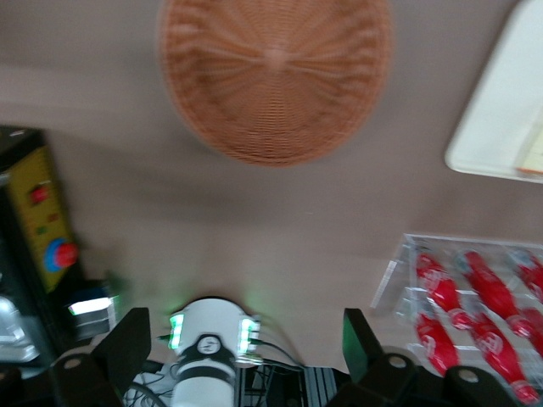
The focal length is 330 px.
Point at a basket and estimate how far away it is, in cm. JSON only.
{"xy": [276, 73], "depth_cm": 47.4}
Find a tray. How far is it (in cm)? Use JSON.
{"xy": [500, 119], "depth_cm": 53.2}
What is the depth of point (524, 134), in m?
0.55
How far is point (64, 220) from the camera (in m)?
0.59
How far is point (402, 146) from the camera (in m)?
0.56
